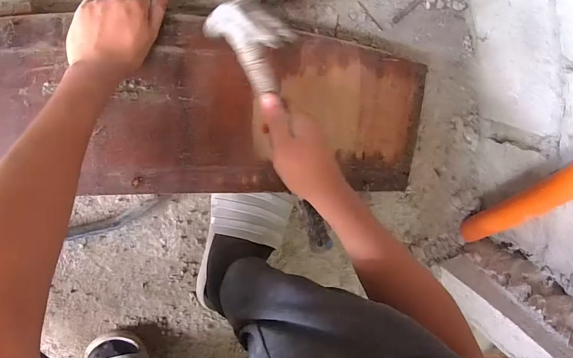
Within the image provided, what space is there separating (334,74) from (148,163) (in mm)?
278

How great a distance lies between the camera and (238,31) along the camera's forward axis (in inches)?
13.29

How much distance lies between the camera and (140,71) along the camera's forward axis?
394 mm

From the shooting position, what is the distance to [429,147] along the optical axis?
705 mm

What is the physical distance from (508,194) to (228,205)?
63.6 centimetres

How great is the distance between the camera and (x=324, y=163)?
38.2 centimetres

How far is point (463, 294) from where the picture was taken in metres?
0.71

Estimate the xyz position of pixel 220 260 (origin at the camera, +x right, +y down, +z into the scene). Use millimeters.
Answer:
(-96, 120, 530)

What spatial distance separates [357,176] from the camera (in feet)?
1.86

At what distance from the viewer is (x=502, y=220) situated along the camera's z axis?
0.76 m

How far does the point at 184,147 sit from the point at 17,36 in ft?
0.82

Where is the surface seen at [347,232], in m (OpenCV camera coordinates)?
(0.066, 0.055, 0.384)

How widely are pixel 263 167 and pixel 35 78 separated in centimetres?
30.7

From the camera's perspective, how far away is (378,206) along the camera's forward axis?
711mm

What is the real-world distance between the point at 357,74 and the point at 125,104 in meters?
0.32

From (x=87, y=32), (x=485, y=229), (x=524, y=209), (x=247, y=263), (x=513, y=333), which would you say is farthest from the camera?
(x=485, y=229)

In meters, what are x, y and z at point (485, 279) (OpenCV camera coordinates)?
(0.444, 0.199, 0.699)

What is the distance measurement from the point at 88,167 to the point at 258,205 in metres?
0.24

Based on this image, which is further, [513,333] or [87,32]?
[513,333]

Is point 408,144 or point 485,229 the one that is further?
point 485,229

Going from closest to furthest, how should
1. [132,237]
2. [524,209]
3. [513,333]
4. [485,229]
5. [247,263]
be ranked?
[247,263], [132,237], [513,333], [524,209], [485,229]

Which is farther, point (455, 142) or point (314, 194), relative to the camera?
point (455, 142)

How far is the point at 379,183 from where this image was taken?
24.32 inches
